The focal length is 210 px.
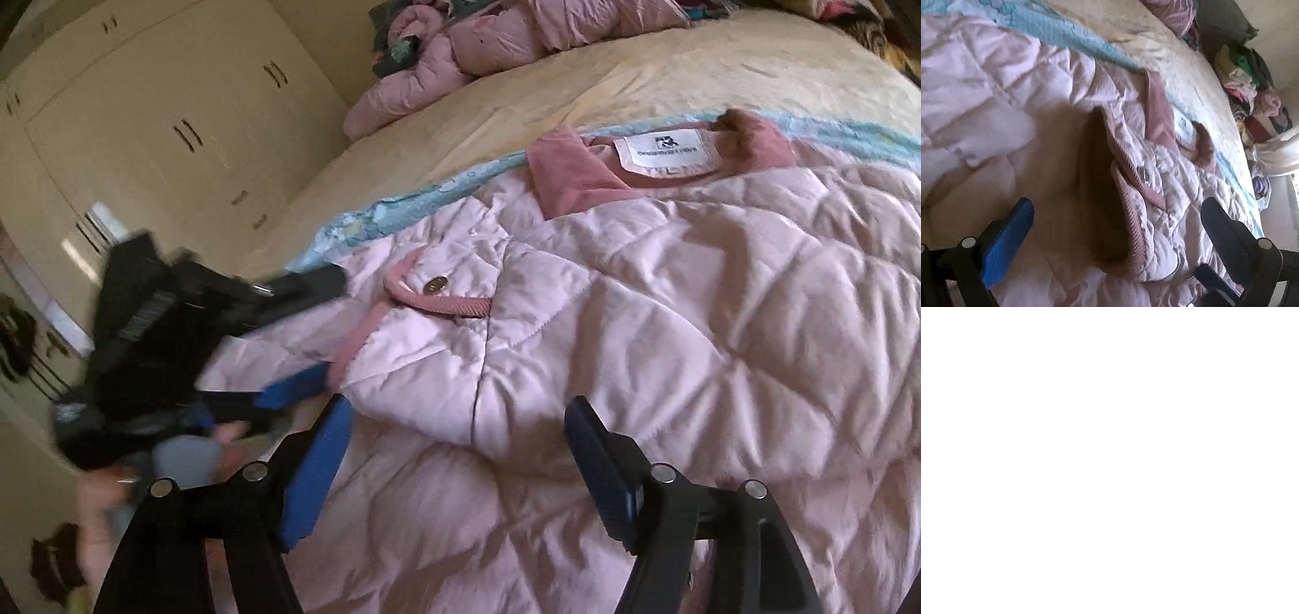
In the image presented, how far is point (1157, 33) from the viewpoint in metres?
0.717

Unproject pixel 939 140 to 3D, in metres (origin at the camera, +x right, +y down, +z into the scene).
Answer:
(-0.096, -0.006, 0.086)

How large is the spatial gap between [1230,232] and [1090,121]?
0.152 metres

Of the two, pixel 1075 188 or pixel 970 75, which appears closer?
pixel 970 75

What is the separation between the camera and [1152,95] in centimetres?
27.3

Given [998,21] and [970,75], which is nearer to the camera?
[970,75]

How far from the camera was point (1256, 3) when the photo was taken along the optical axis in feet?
3.941

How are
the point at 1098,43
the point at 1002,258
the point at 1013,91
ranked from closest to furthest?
the point at 1002,258 < the point at 1013,91 < the point at 1098,43

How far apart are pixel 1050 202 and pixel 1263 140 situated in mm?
2033

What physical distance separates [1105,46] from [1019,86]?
0.212 metres

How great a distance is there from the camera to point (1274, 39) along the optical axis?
55.91 inches

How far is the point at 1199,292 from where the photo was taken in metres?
0.202

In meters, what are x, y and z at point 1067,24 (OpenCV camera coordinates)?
(-0.067, -0.199, 0.266)

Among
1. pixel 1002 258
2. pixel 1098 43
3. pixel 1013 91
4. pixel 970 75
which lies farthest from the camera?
pixel 1098 43

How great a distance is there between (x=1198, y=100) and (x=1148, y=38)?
0.273 metres

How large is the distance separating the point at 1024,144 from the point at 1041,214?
0.050m

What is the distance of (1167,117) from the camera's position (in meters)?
0.283

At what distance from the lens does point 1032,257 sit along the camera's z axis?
0.111 metres

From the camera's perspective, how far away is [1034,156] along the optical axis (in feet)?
0.458

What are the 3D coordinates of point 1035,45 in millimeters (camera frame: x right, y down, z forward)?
(-74, -106, 172)

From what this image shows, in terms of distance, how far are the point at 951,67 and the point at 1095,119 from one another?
0.135 metres

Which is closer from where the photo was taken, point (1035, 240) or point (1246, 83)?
point (1035, 240)

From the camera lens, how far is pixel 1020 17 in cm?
20.7
